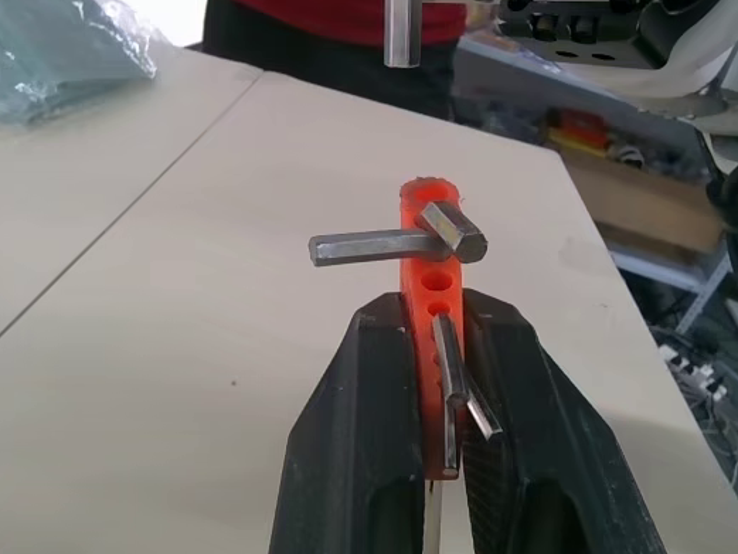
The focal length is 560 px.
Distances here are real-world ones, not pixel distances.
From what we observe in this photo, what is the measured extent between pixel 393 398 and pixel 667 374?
37.0 cm

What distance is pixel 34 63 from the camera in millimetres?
425

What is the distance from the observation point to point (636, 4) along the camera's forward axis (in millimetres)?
123

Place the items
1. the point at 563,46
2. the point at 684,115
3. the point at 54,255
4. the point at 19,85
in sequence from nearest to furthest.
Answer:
the point at 563,46 < the point at 684,115 < the point at 54,255 < the point at 19,85

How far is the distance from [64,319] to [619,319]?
0.365 meters

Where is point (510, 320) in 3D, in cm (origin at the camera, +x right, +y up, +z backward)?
(2.0, -0.6, -8.0)

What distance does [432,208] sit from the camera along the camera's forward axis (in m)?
0.085

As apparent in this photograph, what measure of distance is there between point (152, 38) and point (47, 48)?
0.129 meters

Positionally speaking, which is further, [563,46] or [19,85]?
[19,85]

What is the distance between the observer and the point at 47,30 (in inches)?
17.43

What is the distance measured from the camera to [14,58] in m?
0.416

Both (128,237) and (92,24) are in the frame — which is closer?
(128,237)

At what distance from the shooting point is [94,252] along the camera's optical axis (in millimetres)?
323

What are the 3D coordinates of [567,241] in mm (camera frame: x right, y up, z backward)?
(179, 32, -501)

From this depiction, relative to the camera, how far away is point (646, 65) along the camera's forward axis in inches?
5.65

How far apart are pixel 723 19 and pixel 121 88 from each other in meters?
0.507

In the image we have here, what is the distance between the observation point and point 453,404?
70 mm

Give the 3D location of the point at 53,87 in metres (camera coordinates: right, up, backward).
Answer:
(-0.244, 0.147, -0.428)

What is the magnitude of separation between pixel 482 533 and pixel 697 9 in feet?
0.451

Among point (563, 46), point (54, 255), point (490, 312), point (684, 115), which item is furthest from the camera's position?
point (54, 255)

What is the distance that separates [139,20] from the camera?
20.78 inches

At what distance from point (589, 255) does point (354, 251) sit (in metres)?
0.452

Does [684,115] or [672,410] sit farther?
[672,410]
